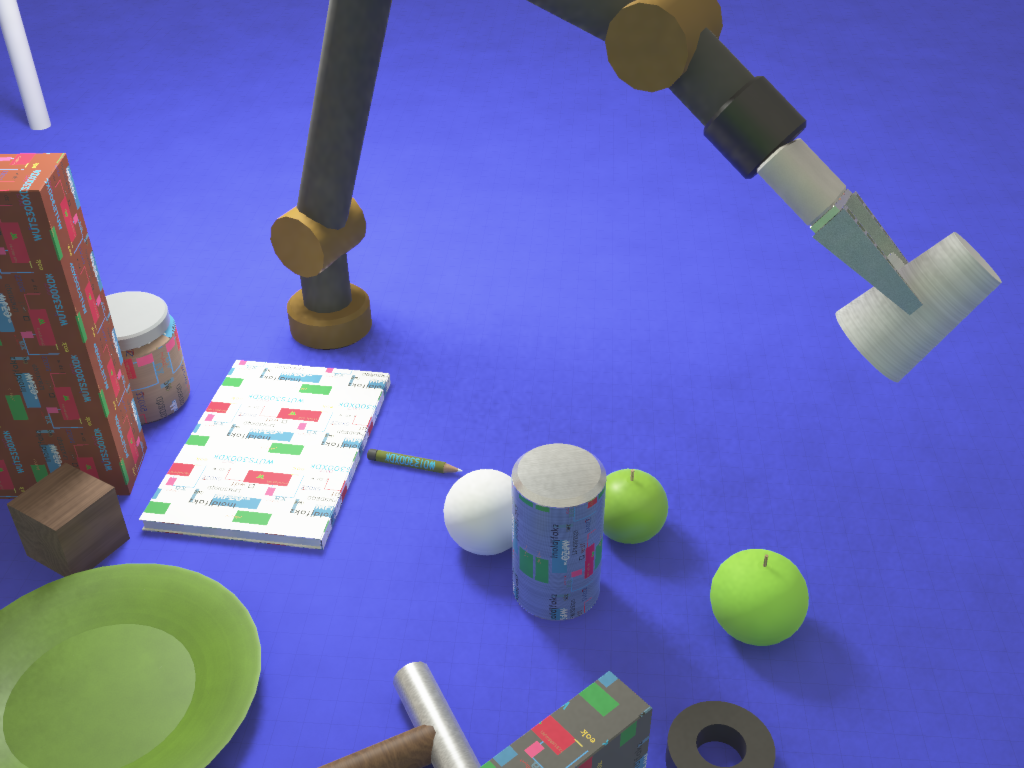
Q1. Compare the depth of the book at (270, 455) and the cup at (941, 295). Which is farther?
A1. the book

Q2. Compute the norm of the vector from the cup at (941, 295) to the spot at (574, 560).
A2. 313 millimetres

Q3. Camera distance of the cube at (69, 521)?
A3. 810 millimetres

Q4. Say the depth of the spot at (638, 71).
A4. 778 millimetres

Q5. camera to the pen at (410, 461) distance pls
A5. 933 millimetres

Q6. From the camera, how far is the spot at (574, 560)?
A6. 760 millimetres

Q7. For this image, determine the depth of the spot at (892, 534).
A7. 870 millimetres

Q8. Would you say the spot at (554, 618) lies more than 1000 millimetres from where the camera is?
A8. no

